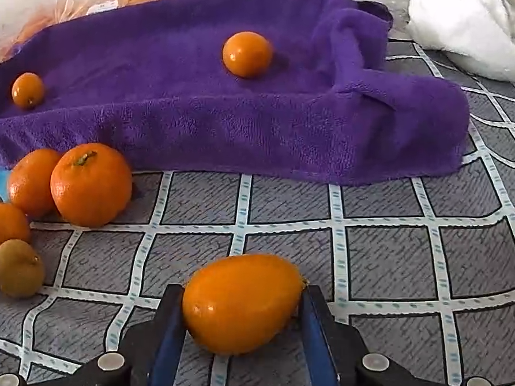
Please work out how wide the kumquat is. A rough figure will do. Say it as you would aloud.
four centimetres
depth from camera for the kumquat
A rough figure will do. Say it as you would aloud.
ten centimetres
